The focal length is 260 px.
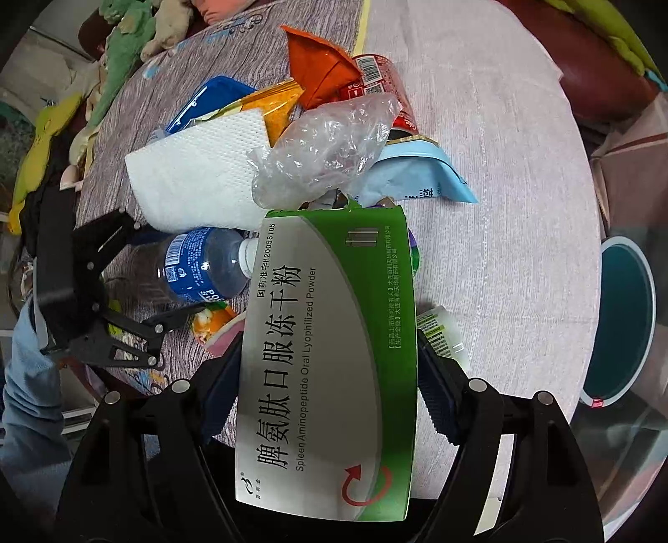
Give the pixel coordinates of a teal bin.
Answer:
[621,317]

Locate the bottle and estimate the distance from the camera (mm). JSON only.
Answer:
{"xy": [205, 263], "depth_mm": 160}

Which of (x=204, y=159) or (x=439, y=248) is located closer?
(x=204, y=159)

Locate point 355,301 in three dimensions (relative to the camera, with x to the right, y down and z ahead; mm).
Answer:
(8, 10, 82)

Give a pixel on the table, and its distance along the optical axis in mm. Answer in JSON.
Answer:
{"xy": [500, 166], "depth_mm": 170}

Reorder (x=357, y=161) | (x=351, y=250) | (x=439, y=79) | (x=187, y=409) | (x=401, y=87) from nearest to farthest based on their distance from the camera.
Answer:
(x=187, y=409)
(x=351, y=250)
(x=357, y=161)
(x=401, y=87)
(x=439, y=79)

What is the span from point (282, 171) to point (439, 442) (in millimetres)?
226

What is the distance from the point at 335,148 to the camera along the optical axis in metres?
0.12

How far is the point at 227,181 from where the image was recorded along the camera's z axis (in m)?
0.14

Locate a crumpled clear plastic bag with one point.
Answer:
(329, 141)

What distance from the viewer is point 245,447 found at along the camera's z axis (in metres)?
0.07

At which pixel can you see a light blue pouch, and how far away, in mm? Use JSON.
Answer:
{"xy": [417, 175], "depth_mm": 164}

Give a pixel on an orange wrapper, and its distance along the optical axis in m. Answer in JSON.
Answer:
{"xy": [322, 67], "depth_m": 0.160}

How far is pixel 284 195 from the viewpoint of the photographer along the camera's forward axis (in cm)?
13.1

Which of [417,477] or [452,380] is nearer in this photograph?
[452,380]

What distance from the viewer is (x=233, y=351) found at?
0.265 ft

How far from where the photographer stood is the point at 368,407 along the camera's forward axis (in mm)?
69

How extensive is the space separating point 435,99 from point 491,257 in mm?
154

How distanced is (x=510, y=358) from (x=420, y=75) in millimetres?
272

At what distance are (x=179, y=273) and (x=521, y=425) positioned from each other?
8.11 inches

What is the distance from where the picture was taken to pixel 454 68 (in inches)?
7.29

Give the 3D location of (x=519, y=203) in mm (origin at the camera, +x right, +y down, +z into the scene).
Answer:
(155, -54, 164)

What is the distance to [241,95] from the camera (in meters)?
0.20
